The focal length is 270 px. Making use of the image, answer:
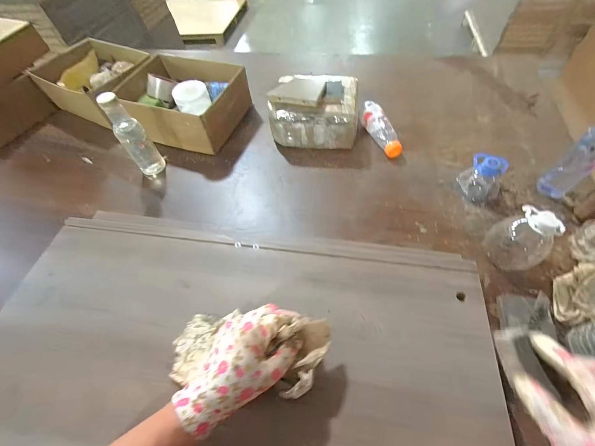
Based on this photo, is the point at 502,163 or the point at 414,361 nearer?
the point at 414,361

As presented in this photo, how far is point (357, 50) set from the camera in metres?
2.265

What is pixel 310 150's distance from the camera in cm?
72.5

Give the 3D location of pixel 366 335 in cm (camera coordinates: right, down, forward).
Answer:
(9.4, 15.2, 36.8)

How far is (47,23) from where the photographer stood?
47.32 inches

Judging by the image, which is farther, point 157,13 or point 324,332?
point 157,13

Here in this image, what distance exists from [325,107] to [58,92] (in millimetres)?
766

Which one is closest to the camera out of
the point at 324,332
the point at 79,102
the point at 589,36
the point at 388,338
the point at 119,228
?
the point at 324,332

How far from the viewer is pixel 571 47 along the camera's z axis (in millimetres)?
1760

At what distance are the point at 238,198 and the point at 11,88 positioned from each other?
76.8cm

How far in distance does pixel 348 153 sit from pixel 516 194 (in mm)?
389

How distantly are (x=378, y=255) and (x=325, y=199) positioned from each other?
252 millimetres

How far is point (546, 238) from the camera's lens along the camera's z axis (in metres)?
0.456

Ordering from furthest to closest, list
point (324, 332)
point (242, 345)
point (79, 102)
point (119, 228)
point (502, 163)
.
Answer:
point (79, 102) > point (502, 163) > point (119, 228) > point (324, 332) > point (242, 345)

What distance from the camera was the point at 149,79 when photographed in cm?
73.3

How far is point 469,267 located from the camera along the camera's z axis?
0.405 metres

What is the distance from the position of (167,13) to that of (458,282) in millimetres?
2240

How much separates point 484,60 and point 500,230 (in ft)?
2.389

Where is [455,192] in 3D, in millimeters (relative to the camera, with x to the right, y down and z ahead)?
(363, -70, 627)

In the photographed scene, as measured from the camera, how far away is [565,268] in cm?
51.3

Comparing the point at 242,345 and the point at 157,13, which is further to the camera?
the point at 157,13

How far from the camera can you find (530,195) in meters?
0.603

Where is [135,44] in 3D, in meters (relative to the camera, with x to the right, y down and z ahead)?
(-0.980, -1.077, 1.643)
